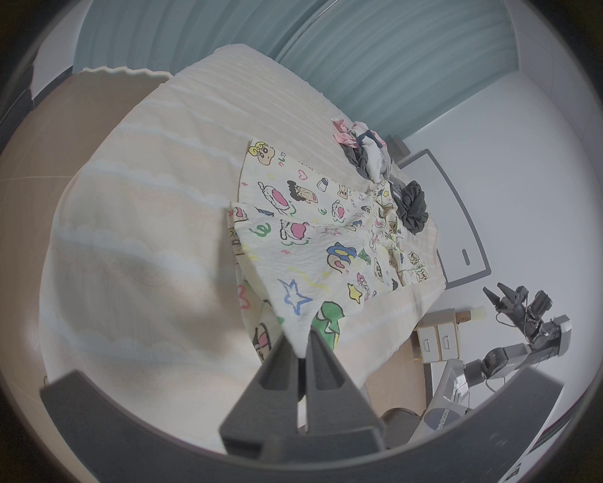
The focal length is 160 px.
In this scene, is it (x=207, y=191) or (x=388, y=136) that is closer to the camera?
(x=207, y=191)

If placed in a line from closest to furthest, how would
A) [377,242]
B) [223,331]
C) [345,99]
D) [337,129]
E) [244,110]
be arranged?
[223,331]
[244,110]
[377,242]
[337,129]
[345,99]

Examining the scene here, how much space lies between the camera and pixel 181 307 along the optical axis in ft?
0.343

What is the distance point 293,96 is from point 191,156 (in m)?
0.575

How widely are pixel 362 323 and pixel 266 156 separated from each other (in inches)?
12.06

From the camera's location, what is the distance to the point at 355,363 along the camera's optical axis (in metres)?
0.190

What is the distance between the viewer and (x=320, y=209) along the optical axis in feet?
0.920

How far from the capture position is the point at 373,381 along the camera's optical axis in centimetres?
76.8

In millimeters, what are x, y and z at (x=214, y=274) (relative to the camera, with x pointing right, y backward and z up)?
(-76, -134, -29)

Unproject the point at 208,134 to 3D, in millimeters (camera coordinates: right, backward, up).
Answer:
(-135, -191, 155)

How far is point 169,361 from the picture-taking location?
0.267 feet

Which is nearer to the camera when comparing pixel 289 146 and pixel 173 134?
pixel 173 134

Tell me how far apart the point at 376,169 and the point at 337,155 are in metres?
0.196

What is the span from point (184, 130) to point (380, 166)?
2.055 ft

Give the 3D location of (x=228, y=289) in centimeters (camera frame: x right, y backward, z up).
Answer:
(-6.5, -13.6, -4.3)

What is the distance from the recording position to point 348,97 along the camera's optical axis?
113.8cm

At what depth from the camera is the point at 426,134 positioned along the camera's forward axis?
1424 millimetres

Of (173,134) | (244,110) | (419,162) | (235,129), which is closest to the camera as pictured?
(173,134)

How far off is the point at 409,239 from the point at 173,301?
0.829 metres

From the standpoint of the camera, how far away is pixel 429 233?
1060 millimetres

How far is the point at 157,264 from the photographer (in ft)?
0.344

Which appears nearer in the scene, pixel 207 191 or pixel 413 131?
pixel 207 191

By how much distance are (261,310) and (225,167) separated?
183mm
